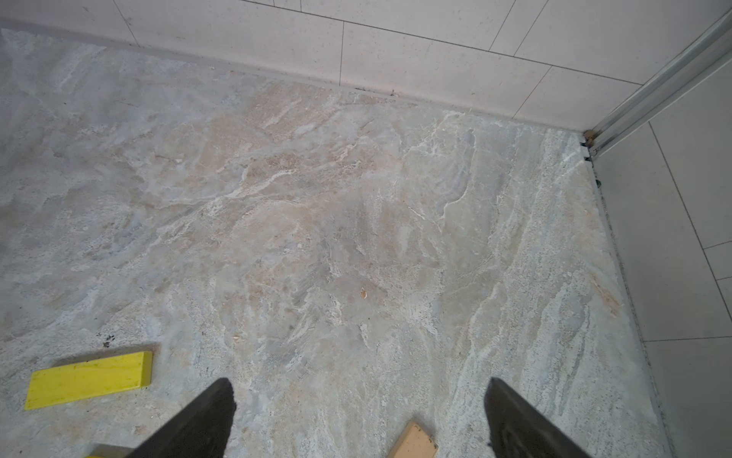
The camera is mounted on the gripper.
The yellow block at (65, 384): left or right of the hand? left
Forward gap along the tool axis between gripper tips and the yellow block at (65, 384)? about 3.5 inches
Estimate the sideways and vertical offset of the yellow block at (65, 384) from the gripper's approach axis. 10.4 inches to the left / 4.8 inches down
